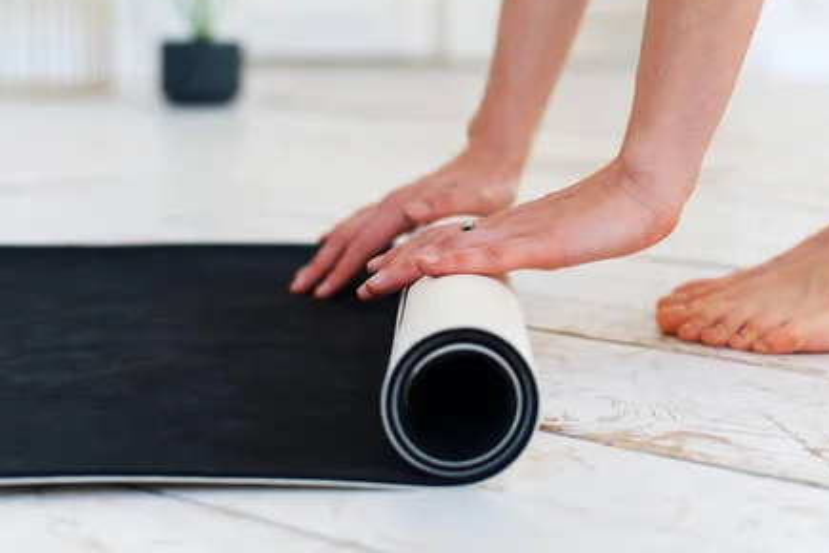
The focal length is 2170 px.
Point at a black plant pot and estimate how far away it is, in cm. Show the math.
Pixel: (201, 71)
Edge pixels: (162, 73), (241, 71)
Span in pixels = √((241 - 162)² + (73 - 71)²) = 79 px
True span ≈ 13.0 cm
Depth = focal length × true span / span in pixels = 2170 × 13.0 / 79 = 357.1 cm
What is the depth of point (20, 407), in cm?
127.4
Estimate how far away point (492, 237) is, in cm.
139.5
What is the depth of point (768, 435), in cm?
129.9
